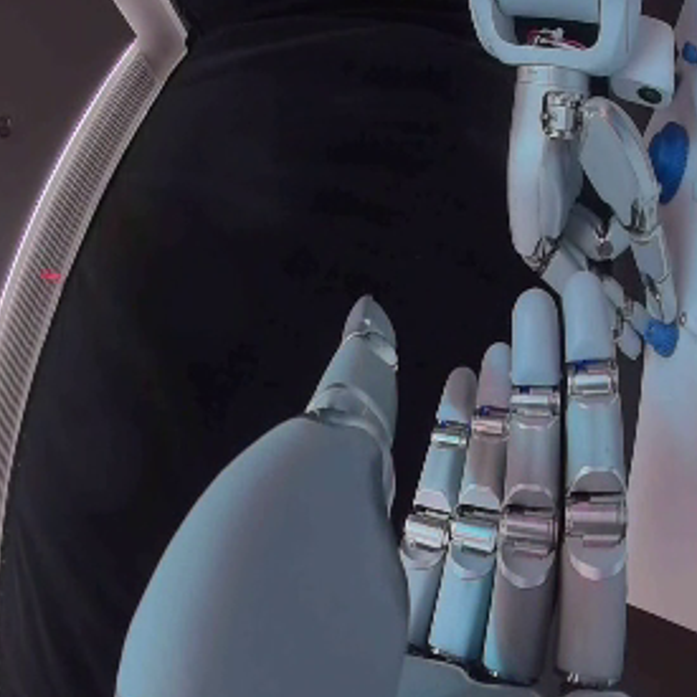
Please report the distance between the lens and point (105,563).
Point (105,563) appears at a camera distance of 59.3 cm.

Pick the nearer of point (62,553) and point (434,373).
Checking point (62,553) against point (434,373), the one with less depth is point (434,373).

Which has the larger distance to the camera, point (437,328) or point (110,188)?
Out of point (437,328) and point (110,188), the one further from the camera is point (110,188).

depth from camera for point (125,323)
Along the camera's viewing axis, point (125,323) is 80.2 cm out.

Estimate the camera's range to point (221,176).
Point (221,176) sits 86.0 cm from the camera.

